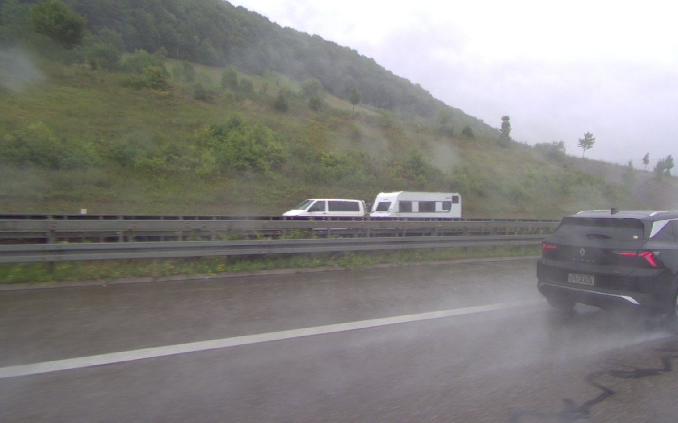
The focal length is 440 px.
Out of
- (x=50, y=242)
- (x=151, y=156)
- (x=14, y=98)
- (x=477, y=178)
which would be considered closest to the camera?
(x=50, y=242)

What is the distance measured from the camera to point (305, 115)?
57560 mm

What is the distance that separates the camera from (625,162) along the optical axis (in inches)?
2826

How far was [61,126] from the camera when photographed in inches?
1433

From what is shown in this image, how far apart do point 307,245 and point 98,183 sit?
2484cm

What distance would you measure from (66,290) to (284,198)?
87.4 ft

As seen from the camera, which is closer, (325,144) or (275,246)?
(275,246)

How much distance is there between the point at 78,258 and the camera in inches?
341

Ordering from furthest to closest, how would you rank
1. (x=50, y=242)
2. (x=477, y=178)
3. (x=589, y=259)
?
(x=477, y=178) > (x=50, y=242) > (x=589, y=259)

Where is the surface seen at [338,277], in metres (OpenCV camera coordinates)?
(-0.01, 1.58, 11.01)

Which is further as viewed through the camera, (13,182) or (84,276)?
(13,182)

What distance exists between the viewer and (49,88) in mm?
43244

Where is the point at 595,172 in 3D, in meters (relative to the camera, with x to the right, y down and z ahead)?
(39.71, -5.84, 66.50)

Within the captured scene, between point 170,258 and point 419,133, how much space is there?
194 feet

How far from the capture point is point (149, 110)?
1760 inches

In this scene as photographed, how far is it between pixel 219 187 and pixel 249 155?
558 centimetres

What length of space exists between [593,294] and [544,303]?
1.70 feet

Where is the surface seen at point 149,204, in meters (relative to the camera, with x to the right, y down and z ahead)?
(-12.56, -0.47, 29.83)

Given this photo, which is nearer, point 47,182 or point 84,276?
point 84,276

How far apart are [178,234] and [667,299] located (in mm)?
9887

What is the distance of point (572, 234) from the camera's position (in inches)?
180

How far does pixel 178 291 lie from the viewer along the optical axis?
365 inches

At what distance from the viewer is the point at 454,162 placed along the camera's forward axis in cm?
4971
